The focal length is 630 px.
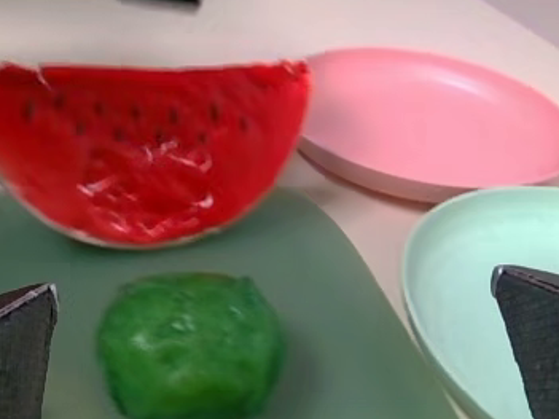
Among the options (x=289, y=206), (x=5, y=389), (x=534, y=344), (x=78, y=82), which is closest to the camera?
(x=5, y=389)

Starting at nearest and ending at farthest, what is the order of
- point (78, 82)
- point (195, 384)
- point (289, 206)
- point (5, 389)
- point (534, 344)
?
1. point (5, 389)
2. point (534, 344)
3. point (195, 384)
4. point (78, 82)
5. point (289, 206)

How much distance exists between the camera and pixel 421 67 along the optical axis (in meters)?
0.515

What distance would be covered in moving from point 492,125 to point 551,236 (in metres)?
0.136

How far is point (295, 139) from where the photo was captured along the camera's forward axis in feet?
1.035

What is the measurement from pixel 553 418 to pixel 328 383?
0.533 ft

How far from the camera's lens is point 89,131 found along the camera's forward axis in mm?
273

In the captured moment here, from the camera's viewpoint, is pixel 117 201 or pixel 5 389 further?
pixel 117 201

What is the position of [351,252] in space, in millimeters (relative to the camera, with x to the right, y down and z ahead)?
(35, 21, 318)

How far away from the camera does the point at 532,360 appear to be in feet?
0.308

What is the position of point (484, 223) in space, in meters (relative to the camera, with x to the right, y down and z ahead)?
(0.107, 0.008, 0.346)

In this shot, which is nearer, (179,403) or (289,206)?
(179,403)

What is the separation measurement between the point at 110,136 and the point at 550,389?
22.6cm

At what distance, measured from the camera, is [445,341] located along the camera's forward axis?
271mm

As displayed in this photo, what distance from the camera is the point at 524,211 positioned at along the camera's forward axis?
0.357m

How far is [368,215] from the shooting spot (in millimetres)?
350

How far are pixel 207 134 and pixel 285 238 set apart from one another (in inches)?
2.63

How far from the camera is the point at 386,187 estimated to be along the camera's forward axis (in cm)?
36.1

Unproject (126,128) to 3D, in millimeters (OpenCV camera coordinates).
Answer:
(-68, -36, 280)

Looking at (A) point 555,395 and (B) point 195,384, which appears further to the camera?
(B) point 195,384

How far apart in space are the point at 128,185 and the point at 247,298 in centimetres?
9.9

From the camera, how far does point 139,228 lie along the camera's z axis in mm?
288
